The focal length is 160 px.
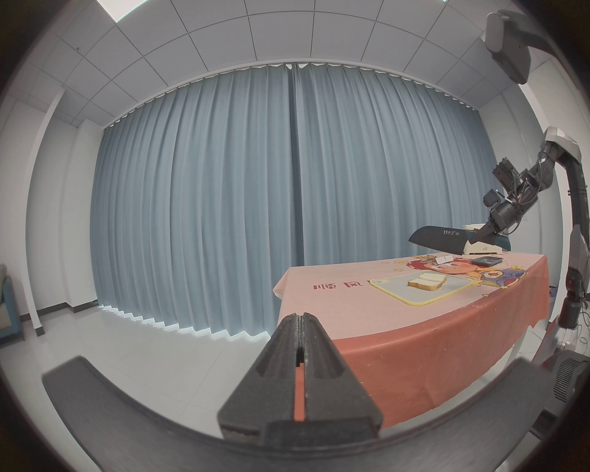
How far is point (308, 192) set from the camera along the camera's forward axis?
4.096ft

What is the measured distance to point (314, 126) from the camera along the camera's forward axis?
1.268 m

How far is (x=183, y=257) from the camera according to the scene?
127.8 cm

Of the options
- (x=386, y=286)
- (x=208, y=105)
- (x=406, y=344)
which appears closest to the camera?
(x=406, y=344)

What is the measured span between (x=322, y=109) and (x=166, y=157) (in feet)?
5.360

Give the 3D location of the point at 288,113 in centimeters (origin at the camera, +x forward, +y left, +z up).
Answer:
(126.2, 6.9, 113.2)

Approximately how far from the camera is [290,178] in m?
1.243

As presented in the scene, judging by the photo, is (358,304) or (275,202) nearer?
(358,304)

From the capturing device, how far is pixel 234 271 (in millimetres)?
1306

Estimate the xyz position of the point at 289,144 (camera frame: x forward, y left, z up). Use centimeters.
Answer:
(125.0, 5.6, 77.1)

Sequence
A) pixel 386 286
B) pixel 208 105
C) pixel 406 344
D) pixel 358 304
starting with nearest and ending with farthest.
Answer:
1. pixel 406 344
2. pixel 358 304
3. pixel 386 286
4. pixel 208 105

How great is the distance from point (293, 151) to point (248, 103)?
0.719 meters

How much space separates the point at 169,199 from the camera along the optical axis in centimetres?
126.6

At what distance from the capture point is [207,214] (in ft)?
4.217

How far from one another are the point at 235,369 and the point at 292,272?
3.044 feet

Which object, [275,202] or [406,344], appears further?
[275,202]

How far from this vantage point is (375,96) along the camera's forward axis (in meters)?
1.279

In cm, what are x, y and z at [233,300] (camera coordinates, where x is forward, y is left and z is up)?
(132.1, 55.8, -58.6)

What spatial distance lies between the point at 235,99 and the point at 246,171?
2.911 feet

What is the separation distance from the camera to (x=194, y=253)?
1.280 m

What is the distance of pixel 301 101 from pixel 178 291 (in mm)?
2172

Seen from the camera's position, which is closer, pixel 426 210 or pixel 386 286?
pixel 386 286

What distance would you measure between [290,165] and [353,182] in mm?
540
